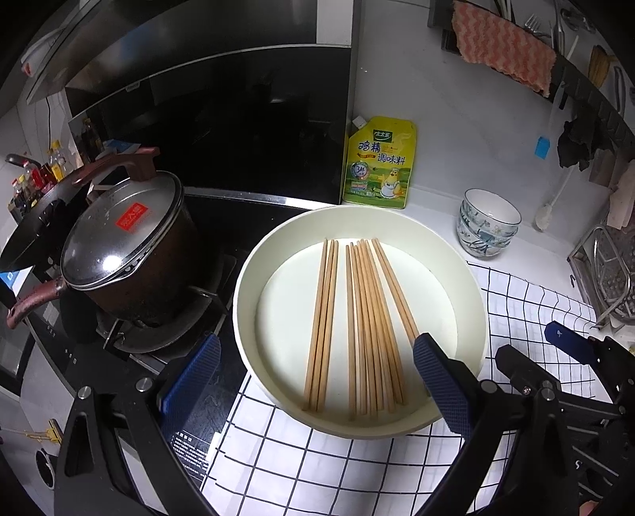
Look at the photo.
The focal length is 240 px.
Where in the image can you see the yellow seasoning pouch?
(x=379, y=163)
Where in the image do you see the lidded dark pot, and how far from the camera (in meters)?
(x=126, y=254), 0.17 metres
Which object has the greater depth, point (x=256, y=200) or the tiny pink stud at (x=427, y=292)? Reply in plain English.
I don't see the tiny pink stud anywhere in the frame.
